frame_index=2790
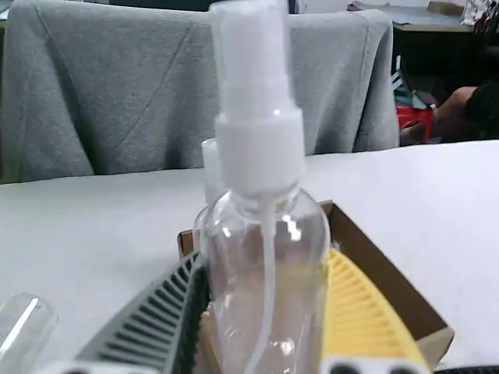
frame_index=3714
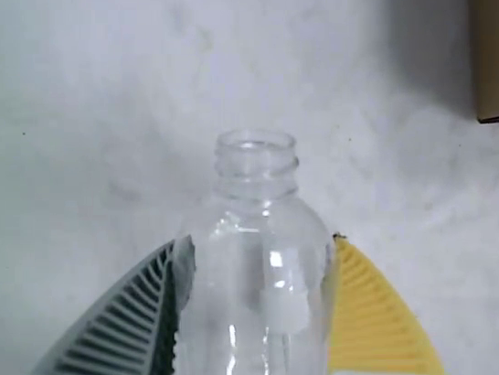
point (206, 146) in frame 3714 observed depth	19.5 cm
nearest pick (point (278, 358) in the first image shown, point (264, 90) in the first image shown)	Point (264, 90) in the first image shown
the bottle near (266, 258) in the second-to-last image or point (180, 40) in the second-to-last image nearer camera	The bottle near (266, 258) in the second-to-last image
